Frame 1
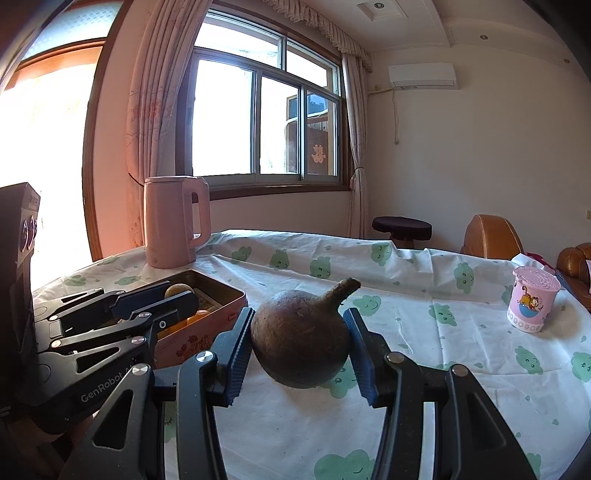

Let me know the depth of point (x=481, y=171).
161.4 cm.
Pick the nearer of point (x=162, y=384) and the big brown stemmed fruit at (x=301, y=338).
Point (x=162, y=384).
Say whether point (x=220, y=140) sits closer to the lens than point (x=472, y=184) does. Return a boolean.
True
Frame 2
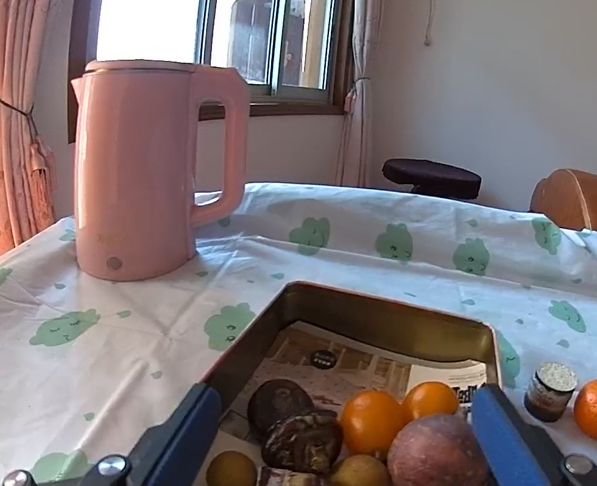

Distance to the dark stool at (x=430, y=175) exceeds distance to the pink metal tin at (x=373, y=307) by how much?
172.3 cm.
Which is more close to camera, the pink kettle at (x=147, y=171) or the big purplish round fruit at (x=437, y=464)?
The big purplish round fruit.
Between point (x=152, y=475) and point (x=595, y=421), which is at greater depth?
Point (x=595, y=421).
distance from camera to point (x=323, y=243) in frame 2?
42.3 cm.
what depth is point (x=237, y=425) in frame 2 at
19.4 cm.
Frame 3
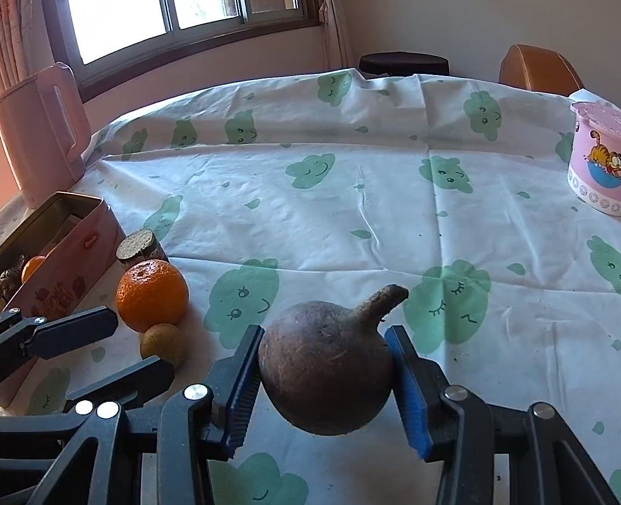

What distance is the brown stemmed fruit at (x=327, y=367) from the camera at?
8.4 cm.
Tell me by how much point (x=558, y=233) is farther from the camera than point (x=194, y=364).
3.0 cm.
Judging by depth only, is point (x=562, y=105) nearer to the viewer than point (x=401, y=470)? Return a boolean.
False
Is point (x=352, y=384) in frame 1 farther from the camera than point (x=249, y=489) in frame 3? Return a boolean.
True
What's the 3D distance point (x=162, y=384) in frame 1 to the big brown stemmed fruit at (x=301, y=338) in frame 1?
5.8 cm.
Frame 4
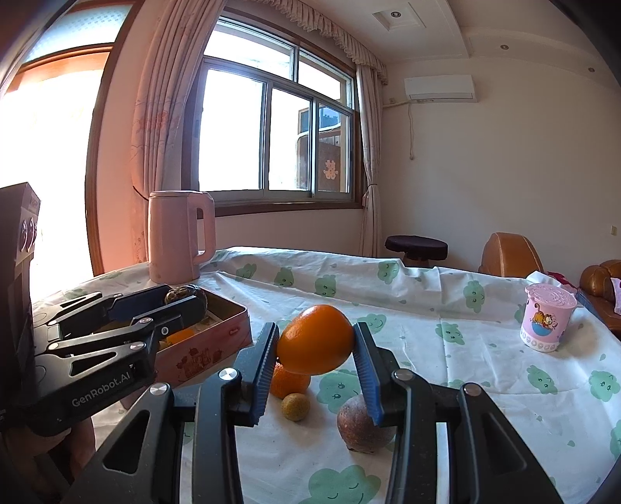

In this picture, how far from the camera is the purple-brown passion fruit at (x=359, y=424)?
13.9 cm.
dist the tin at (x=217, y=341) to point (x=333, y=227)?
197.0 cm.
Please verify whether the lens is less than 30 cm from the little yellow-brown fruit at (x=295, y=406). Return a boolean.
True
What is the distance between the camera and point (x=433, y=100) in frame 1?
170.5 cm.
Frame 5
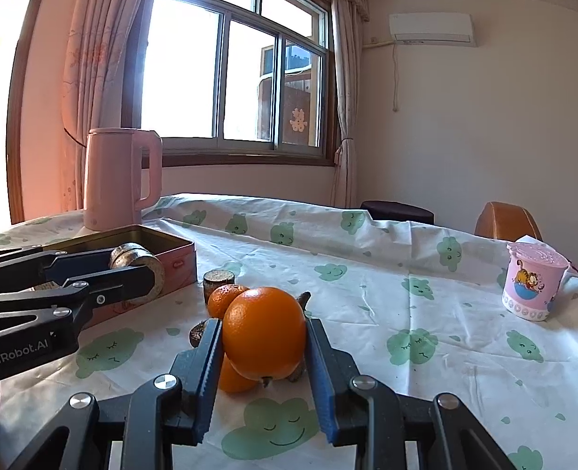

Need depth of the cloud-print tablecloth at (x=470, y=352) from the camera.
22.4 cm.
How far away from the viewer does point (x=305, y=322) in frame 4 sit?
10.8 cm.
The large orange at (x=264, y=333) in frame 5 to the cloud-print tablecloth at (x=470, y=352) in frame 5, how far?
23.5 cm.
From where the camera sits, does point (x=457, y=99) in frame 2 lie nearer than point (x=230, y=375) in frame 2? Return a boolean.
False
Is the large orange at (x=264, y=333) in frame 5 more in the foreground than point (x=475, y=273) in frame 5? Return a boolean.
True
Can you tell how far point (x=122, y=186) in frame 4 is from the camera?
82.0 cm.
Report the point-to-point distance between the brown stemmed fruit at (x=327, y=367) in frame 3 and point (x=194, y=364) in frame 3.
9.9 cm.
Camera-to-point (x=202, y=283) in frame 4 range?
50.5 cm.
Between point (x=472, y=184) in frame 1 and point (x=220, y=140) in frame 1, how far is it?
232.2 cm.
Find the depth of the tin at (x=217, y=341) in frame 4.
25.2 cm.
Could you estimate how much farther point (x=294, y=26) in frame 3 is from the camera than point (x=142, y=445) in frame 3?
159.4 cm.
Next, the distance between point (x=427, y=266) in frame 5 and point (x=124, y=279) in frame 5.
41.3 cm.
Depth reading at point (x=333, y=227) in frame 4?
214.9 cm.
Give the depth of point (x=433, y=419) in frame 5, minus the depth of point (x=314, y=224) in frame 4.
-188.2 cm.
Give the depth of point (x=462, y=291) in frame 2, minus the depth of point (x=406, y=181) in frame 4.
-198.3 cm.
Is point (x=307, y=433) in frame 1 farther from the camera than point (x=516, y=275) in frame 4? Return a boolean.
False
